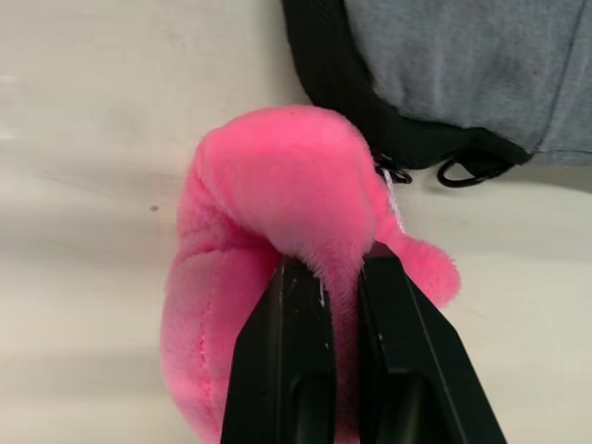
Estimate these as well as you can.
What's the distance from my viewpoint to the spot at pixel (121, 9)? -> It's 10.6 cm away.
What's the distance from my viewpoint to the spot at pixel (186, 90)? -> It's 11.3 cm away.
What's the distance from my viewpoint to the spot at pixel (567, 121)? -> It's 11.6 cm away.
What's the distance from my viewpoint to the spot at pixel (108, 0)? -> It's 10.5 cm away.
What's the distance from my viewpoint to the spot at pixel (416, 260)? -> It's 10.5 cm away.
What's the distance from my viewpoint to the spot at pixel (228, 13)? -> It's 11.5 cm away.
